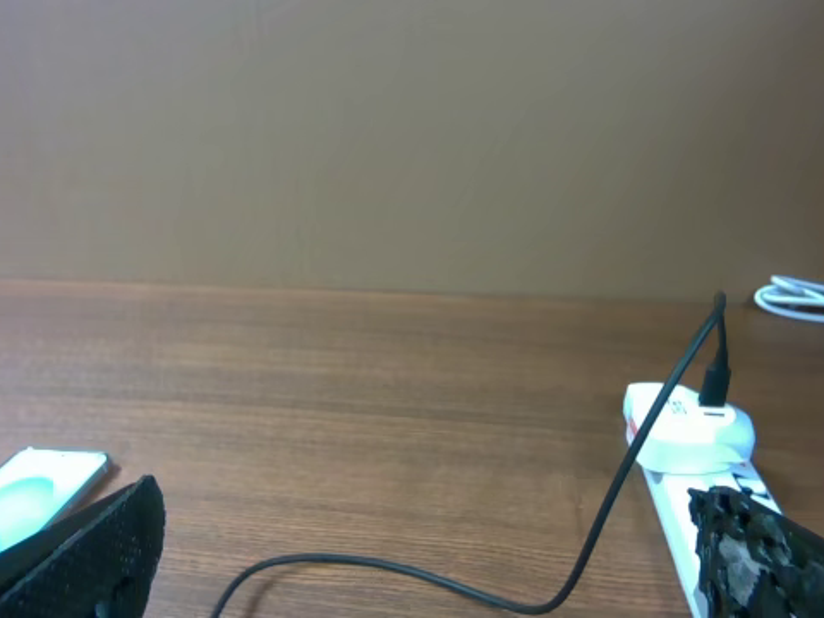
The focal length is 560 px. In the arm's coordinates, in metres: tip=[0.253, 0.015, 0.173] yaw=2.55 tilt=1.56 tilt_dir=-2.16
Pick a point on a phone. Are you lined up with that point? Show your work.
Phone: at (31, 490)
Where the gripper would land, going straight down: below the image
Offset right in the image ≈ -0.250 m
Offset up in the image ≈ 0.187 m
Image right, in the arm's axes = (cos(yaw), sin(yaw)) = (cos(2.55), sin(2.55)) = (-0.830, 0.558)
Image up, in the arm's axes = (-sin(yaw), cos(yaw)) = (-0.558, -0.830)
Move = offset right × image right + offset up × image up = -0.250 × (-0.830, 0.558) + 0.187 × (-0.558, -0.830) = (0.103, -0.295) m
Goal = tip + move = (0.253, 0.015) + (0.103, -0.295) = (0.356, -0.280) m
Length of the move = √(0.103² + (-0.295)²) = 0.312 m
Lined up (within 0.02 m)? 0.312 ≥ 0.02, so no
